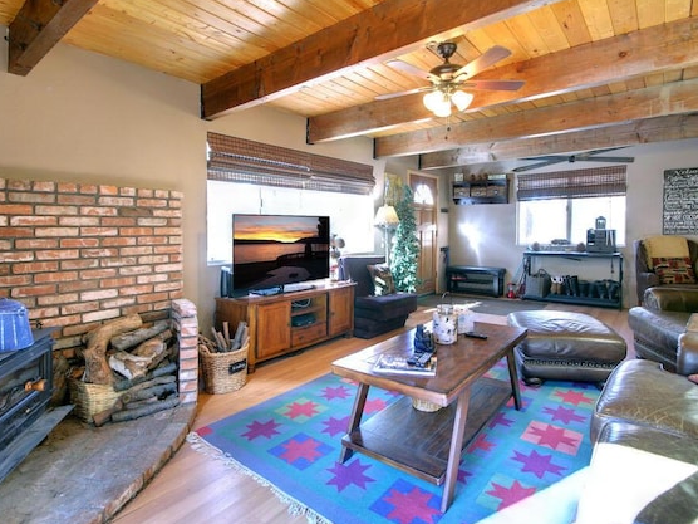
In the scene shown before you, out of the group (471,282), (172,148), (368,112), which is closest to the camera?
(172,148)

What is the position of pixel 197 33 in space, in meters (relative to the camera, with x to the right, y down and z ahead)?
(-0.95, -1.44, 2.57)

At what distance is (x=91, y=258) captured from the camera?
2.72m

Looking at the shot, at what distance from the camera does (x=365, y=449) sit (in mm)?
1949

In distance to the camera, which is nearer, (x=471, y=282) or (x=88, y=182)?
(x=88, y=182)

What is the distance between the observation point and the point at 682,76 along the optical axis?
3.30 meters

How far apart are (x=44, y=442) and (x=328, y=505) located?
1572 mm

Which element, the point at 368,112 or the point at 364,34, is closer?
the point at 364,34

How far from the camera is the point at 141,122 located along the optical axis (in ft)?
10.4

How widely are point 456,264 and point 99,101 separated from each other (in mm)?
6296

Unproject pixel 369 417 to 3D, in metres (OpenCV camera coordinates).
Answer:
(0.13, 0.97, 2.47)

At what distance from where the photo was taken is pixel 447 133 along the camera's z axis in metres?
4.81

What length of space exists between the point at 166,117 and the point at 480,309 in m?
4.77

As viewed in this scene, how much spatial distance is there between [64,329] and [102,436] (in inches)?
30.6

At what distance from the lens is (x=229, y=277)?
3.66 meters

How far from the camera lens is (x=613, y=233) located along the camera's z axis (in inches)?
233

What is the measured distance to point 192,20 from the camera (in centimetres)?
241

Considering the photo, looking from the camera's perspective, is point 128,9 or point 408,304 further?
point 408,304

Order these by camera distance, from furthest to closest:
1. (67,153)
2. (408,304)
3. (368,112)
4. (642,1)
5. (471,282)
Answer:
(471,282) > (408,304) > (368,112) > (67,153) > (642,1)

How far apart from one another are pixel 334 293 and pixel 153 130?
219 cm

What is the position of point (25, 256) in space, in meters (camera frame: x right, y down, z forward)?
(-1.92, -0.03, 2.47)

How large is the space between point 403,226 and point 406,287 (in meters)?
0.83

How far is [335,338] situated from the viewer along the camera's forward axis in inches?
175
